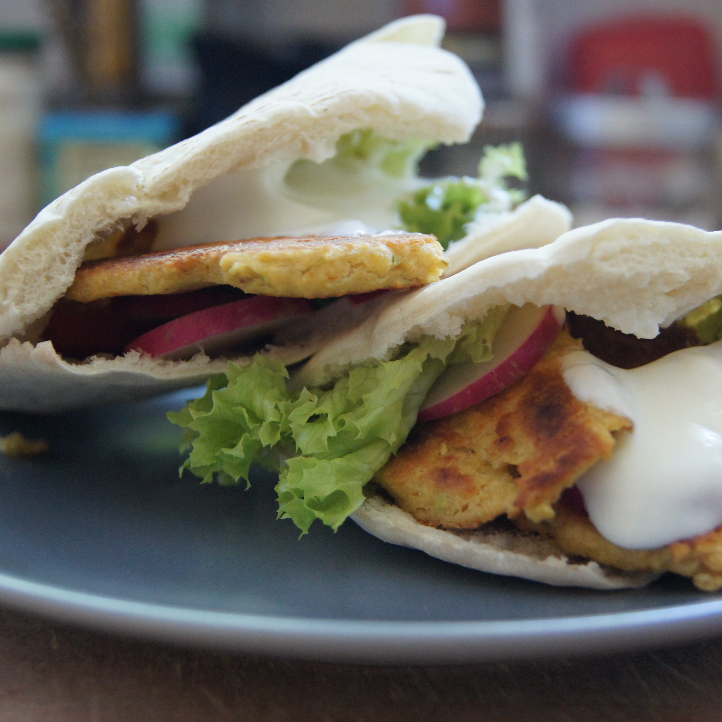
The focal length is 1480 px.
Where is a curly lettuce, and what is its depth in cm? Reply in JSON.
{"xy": [317, 425], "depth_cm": 31.8}
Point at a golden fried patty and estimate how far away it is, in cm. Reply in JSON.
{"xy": [269, 267], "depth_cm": 30.5}
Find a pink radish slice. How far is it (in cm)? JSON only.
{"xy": [220, 327], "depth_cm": 33.1}
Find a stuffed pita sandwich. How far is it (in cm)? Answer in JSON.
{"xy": [597, 408], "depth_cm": 29.3}
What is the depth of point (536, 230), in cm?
37.0
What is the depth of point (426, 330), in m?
0.312
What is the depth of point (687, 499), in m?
0.280
